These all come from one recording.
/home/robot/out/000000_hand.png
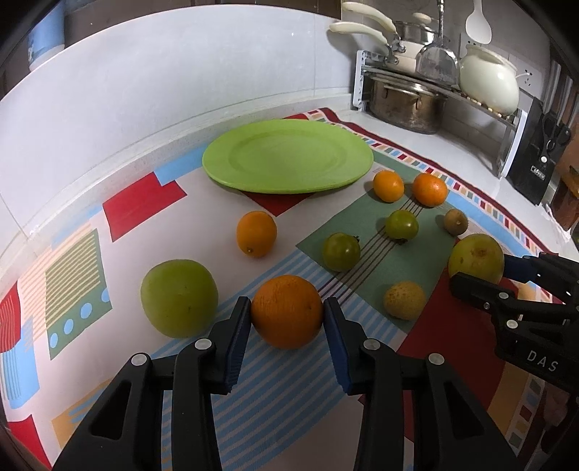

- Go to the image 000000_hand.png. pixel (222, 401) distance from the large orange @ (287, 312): 7.2 cm
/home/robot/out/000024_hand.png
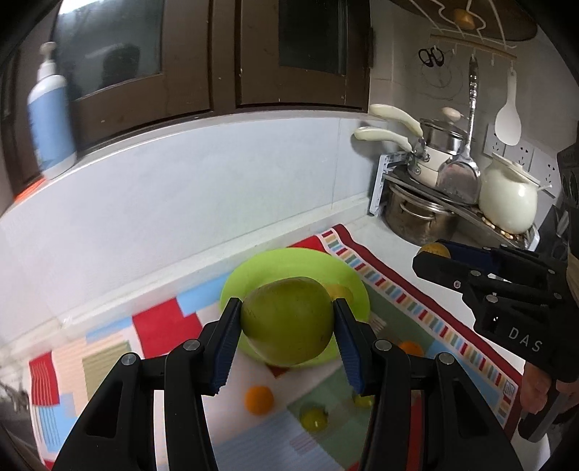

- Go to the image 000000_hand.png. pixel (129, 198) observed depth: 22.9 cm
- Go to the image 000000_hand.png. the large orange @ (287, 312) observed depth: 9.9 cm
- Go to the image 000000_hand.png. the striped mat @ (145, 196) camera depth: 23.4 cm
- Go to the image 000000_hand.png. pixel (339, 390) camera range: 10.7 cm
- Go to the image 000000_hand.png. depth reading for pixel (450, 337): 12.0 cm
